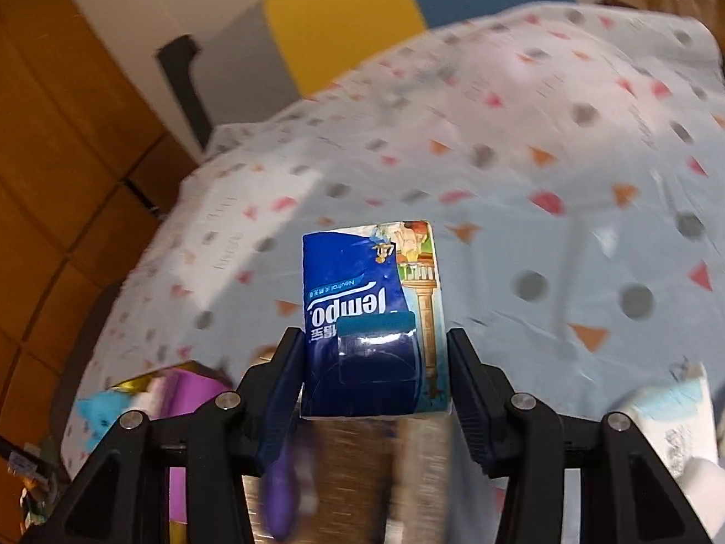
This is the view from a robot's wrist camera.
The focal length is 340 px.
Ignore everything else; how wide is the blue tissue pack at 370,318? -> 0.05 m.
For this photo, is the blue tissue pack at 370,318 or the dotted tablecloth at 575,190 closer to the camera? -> The blue tissue pack.
